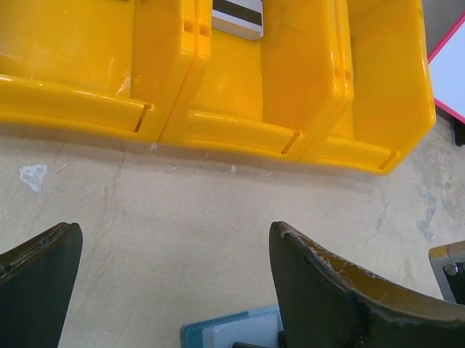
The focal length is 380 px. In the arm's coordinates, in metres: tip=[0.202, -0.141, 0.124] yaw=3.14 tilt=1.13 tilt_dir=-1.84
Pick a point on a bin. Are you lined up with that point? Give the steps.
Bin: pixel (67, 57)
Spot straight below the gripper: (94, 240)
Error right in the image ≈ -0.027 m
Error up in the image ≈ 0.120 m
Image right, in the arm's axes = (cos(yaw), sin(yaw)) = (cos(3.14), sin(3.14)) = (-1.000, 0.002)
Image up, in the arm's axes = (-sin(yaw), cos(yaw)) = (-0.002, -1.000)
Move = error right × image right + error up × image up = -0.027 × (-1.000, 0.002) + 0.120 × (-0.002, -1.000) = (0.027, -0.120) m
New position = tip + move = (0.202, -0.141) + (0.027, -0.120) = (0.229, -0.261) m
Distance to move = √(0.027² + (-0.120)²) = 0.123 m
Lined up (within 0.02 m)? 0.123 ≥ 0.02, so no
